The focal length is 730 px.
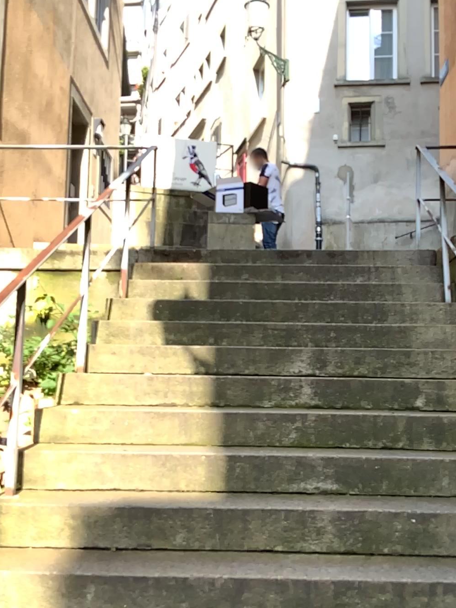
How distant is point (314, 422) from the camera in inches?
135

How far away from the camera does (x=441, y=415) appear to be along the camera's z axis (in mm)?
3476

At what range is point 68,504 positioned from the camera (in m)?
2.97

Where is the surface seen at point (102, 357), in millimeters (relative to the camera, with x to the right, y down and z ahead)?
(-714, 308, 4197)

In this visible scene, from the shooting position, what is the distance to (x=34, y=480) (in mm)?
3154

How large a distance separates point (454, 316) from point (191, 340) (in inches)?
67.7

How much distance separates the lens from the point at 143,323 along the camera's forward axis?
4634 millimetres

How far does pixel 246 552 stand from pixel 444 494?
874 millimetres

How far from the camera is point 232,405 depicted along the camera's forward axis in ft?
11.9

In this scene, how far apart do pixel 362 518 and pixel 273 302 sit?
7.29 ft

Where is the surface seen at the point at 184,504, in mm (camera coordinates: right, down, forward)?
(-175, 817, 2966)

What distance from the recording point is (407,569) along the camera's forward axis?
2587 mm

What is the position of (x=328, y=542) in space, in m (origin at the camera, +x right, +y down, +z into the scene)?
(0.38, 0.91, 2.75)

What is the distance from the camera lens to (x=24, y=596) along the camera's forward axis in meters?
2.55

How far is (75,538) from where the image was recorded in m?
2.82
